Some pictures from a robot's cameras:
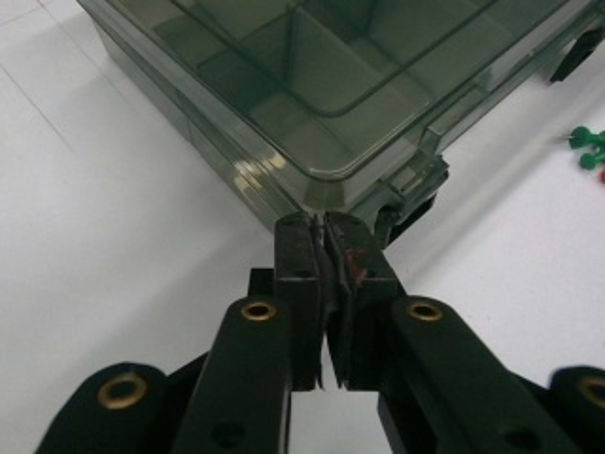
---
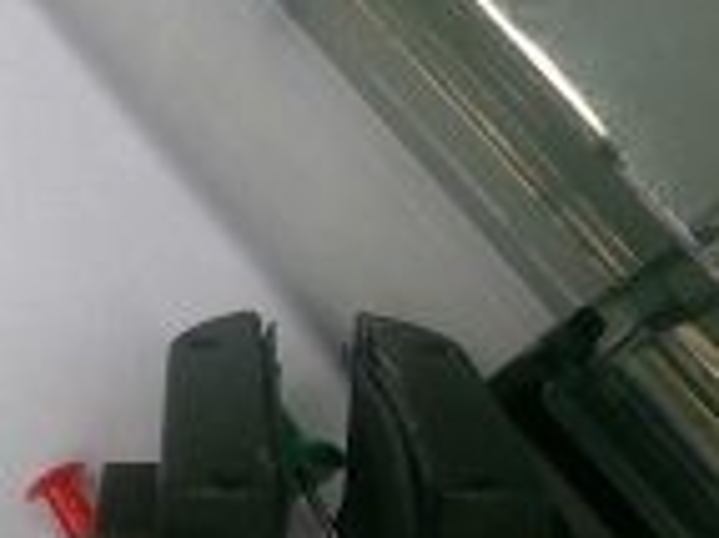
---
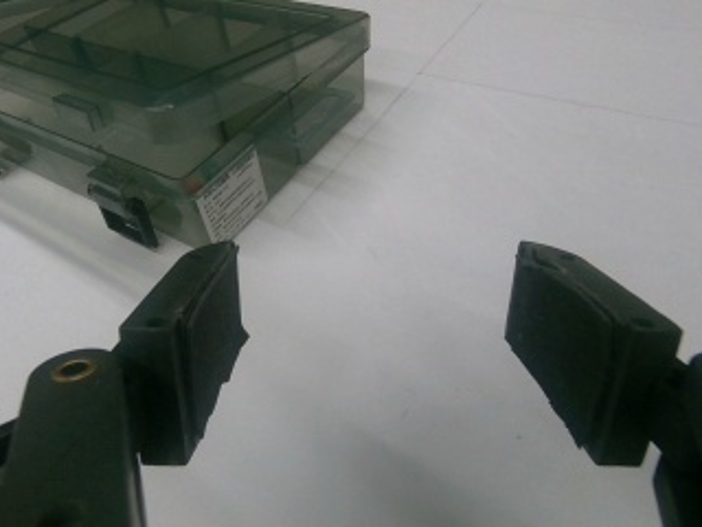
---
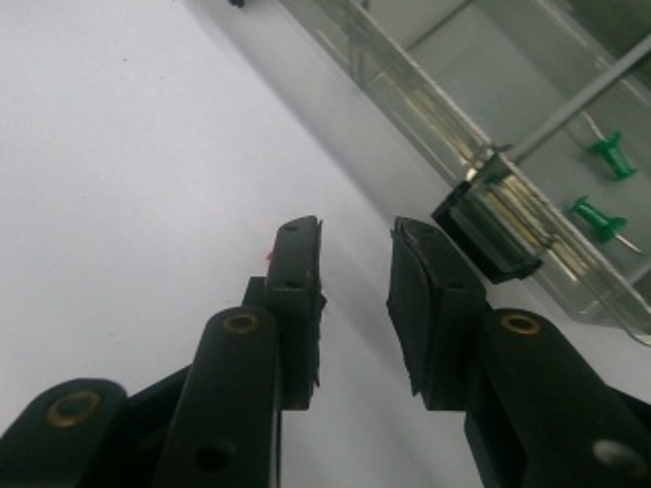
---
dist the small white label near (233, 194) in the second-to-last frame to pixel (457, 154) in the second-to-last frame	0.106 metres.
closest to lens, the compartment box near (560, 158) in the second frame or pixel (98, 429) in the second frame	The compartment box near (560, 158) in the second frame.
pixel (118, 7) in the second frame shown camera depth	0.125 metres.
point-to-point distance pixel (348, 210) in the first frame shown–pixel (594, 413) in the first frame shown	0.065 metres.
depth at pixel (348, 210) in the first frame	0.107 metres.
